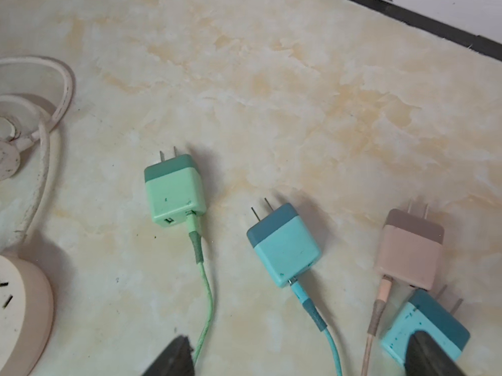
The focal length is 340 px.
Operator: Should the plug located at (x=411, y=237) go left or right if it is to be horizontally centred in this photo? Return JSON.
Robot: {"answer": "left"}
Operator: Is the plug less than 0.7 inches wide? Return JSON.
Robot: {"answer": false}
